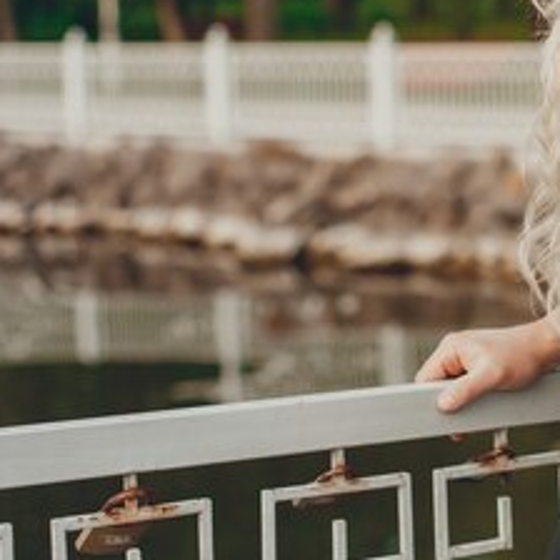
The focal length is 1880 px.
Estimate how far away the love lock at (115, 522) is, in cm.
202.9
